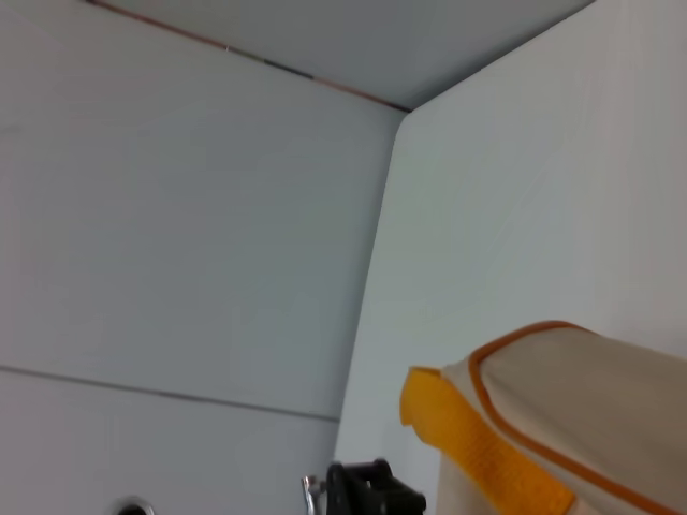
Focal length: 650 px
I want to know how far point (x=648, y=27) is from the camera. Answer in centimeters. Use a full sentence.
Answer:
From the viewpoint of this photo, point (x=648, y=27) is 43 centimeters away.
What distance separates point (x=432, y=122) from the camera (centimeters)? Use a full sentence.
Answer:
From the viewpoint of this photo, point (x=432, y=122) is 74 centimeters away.
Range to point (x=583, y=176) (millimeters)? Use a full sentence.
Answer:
The distance from the camera to point (x=583, y=176) is 464 millimeters.
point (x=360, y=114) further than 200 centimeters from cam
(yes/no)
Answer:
no
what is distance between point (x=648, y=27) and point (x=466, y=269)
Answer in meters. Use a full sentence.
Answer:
Taking depth into account, point (x=648, y=27) and point (x=466, y=269) are 0.25 meters apart.
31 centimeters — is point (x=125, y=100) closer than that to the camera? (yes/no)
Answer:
no
